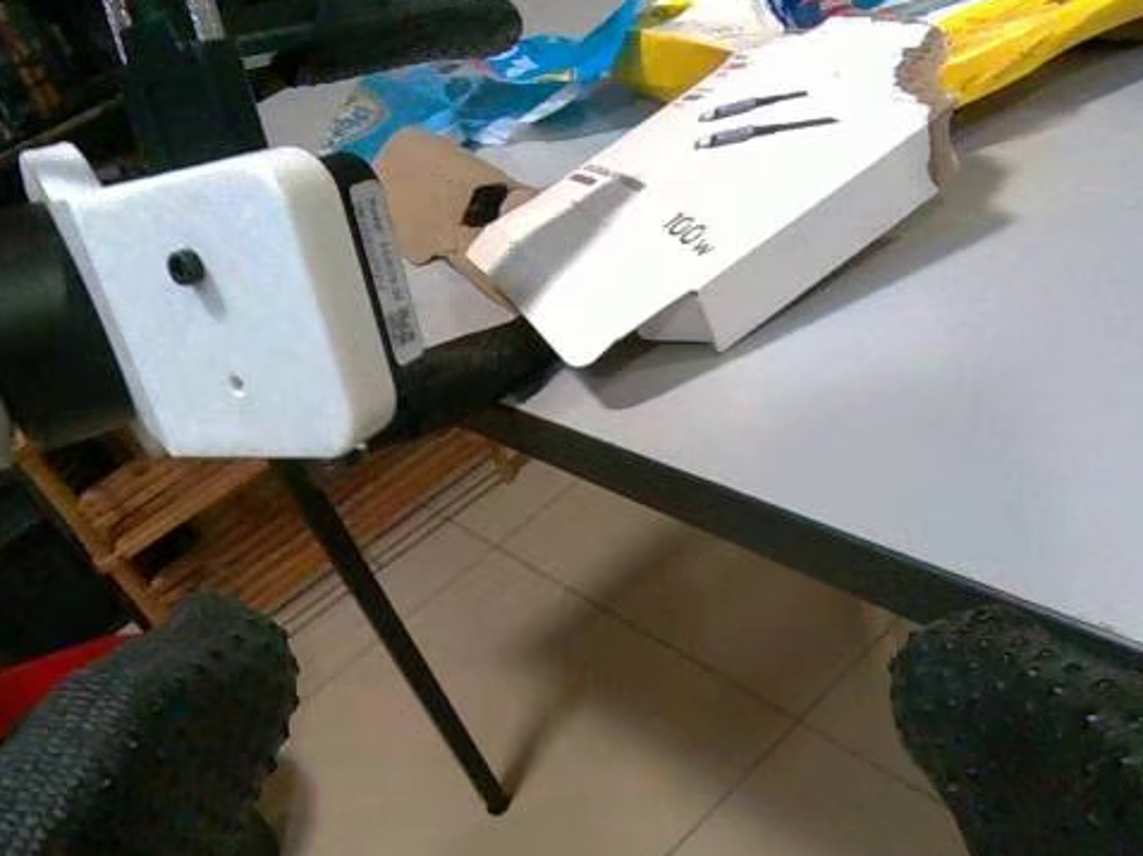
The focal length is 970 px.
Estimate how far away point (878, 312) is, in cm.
22.2
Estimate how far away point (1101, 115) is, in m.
0.25
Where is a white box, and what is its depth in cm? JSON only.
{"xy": [718, 214], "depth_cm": 22.8}
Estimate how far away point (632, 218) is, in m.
0.25
